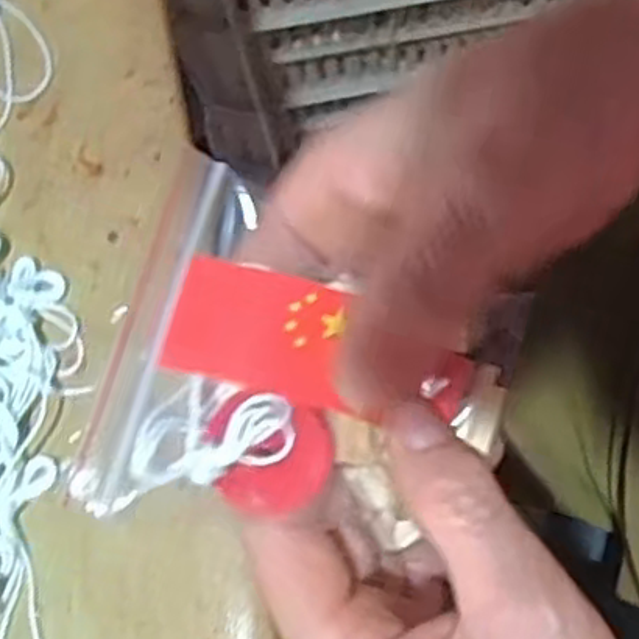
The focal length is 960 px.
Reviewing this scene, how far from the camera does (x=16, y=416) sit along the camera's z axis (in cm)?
29.9

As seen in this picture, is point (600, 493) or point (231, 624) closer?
point (231, 624)

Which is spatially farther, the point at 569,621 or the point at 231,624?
the point at 231,624

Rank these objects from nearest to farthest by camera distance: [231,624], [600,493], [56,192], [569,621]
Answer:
1. [569,621]
2. [231,624]
3. [56,192]
4. [600,493]

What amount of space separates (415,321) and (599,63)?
0.08m

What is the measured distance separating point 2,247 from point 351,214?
0.441 feet

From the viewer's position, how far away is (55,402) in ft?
1.00

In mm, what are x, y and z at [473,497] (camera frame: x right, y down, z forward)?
(36, 42, 222)

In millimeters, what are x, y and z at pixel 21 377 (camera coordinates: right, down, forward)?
(-91, 18, 302)

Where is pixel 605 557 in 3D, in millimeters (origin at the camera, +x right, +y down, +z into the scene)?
(164, 136, 540)

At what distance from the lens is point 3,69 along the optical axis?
0.33m

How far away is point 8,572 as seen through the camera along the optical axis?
0.29 meters

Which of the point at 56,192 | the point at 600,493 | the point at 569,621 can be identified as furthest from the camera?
the point at 600,493

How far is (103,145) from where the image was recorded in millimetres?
323

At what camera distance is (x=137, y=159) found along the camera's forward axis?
319 millimetres

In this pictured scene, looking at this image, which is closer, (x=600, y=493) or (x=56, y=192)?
(x=56, y=192)

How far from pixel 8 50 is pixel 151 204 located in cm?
7.8

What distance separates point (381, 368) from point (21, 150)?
177mm

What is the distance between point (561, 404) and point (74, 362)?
9.53 inches

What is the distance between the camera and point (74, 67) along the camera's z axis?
0.33m

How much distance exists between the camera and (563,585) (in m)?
0.22

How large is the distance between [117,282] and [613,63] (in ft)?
0.55

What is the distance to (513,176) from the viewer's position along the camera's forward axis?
0.21 metres
